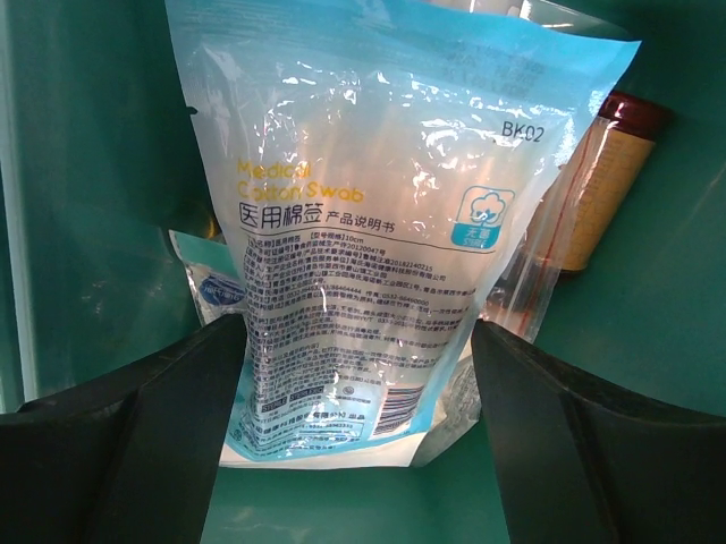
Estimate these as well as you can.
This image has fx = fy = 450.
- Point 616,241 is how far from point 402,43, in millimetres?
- 110 mm
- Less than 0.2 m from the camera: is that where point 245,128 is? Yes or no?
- Yes
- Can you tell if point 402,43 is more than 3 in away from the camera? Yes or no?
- Yes
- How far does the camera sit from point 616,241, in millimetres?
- 160 mm
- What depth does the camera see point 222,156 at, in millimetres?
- 103 mm
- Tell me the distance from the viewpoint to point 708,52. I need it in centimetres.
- 13 cm
